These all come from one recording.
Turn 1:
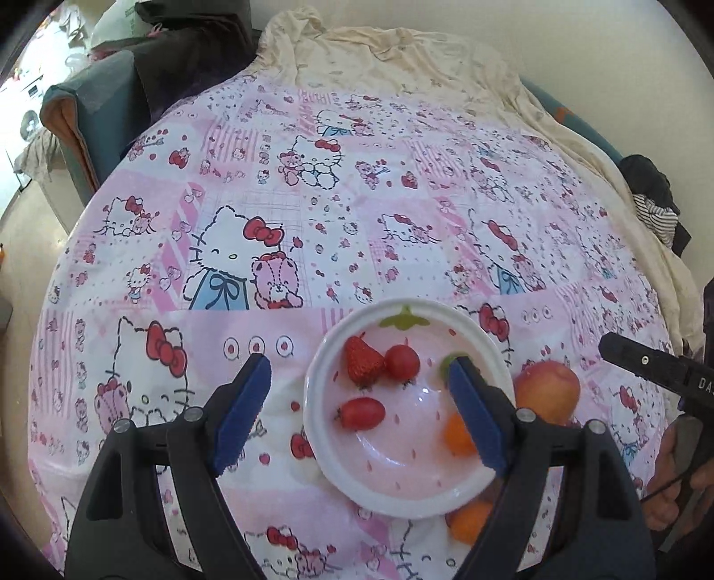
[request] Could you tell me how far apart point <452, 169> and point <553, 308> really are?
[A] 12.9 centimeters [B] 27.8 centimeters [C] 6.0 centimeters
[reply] [B]
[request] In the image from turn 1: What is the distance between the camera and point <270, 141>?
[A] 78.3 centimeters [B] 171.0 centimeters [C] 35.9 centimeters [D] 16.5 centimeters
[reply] [C]
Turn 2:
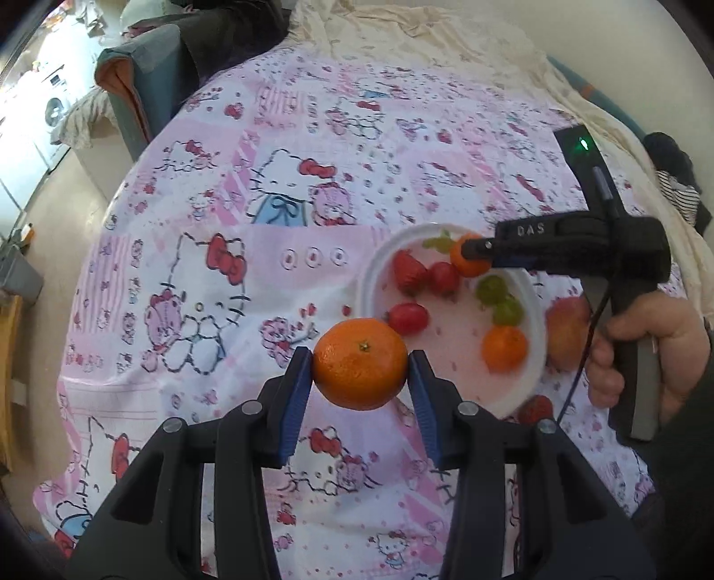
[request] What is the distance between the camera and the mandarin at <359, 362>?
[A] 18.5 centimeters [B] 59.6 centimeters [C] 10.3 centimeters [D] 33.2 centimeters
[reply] [C]
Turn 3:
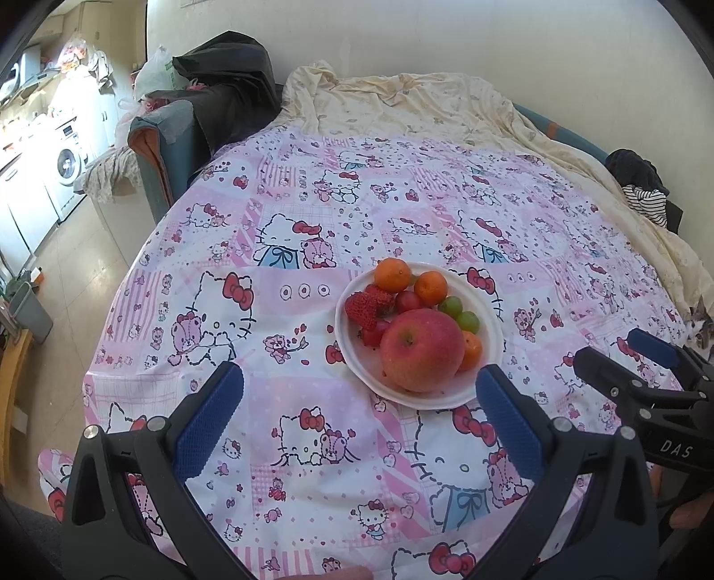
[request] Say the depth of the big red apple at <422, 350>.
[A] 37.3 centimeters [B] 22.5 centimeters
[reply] [B]
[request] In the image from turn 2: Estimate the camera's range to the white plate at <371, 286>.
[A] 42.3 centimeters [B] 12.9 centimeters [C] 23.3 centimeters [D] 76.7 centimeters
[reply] [C]
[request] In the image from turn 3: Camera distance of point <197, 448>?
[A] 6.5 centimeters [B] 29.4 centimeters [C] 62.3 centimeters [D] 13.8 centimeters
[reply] [A]
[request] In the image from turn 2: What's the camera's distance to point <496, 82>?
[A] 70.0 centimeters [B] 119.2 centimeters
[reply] [A]
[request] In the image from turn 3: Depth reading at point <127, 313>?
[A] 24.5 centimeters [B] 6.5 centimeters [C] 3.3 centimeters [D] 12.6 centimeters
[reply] [A]
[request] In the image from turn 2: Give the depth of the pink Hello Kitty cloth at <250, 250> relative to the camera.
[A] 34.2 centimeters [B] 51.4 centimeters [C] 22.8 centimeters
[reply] [C]
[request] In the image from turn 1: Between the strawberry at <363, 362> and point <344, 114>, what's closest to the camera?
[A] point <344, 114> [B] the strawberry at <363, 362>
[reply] [B]
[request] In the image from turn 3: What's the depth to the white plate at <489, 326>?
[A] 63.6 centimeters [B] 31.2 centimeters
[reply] [B]
